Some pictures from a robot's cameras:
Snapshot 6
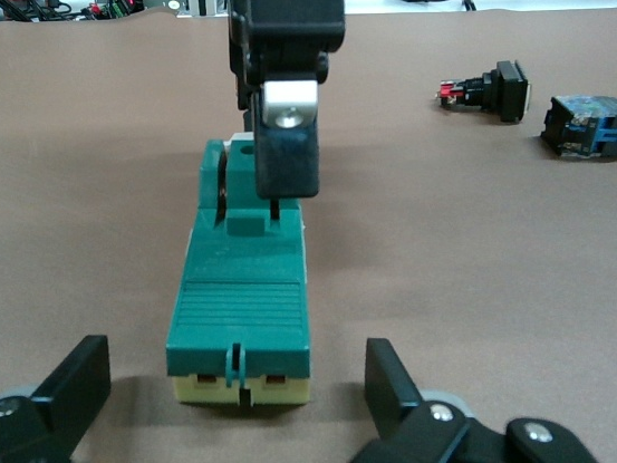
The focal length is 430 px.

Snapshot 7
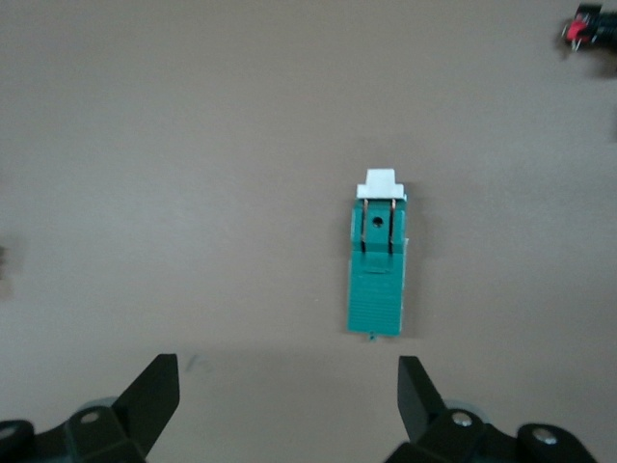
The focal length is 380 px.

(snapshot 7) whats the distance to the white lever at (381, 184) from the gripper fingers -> about 19.3cm
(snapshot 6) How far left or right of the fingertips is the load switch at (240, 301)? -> 0.3cm right
